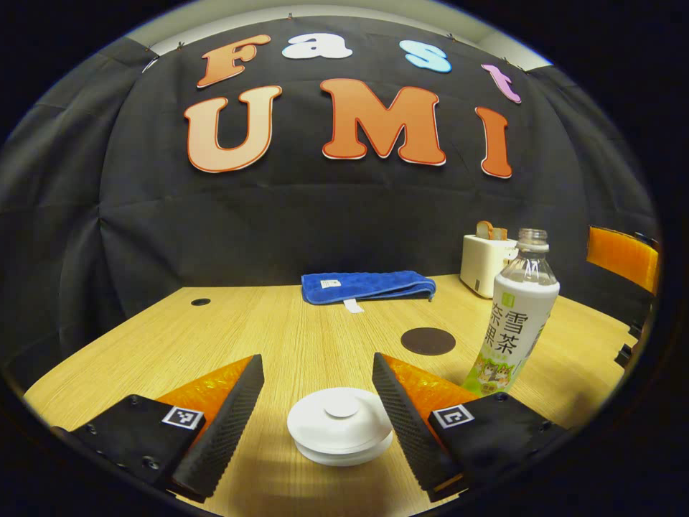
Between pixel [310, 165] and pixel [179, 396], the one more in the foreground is pixel [179, 396].
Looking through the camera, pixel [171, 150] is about 474 millimeters away.
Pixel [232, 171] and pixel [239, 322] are 468 millimeters apart.
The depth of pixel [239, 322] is 433 millimeters.
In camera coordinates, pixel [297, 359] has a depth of 316 millimeters.
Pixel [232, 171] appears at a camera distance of 559 millimeters.
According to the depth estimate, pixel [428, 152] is 570 millimeters from the camera.
